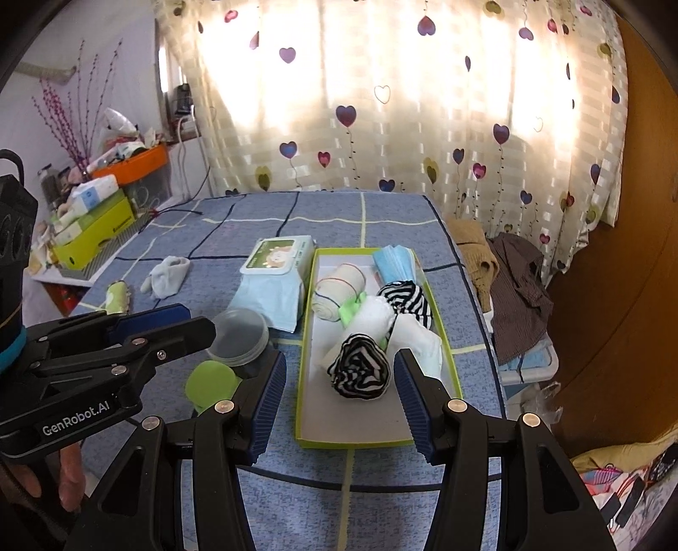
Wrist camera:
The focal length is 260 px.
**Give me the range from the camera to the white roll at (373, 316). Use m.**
0.276 metres

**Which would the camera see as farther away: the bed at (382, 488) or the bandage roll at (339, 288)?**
The bandage roll

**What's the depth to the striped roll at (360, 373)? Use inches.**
9.1 inches

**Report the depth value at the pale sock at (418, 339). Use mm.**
242 millimetres

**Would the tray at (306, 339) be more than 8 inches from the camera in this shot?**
Yes

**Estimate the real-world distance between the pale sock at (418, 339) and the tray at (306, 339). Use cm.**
11.9 centimetres

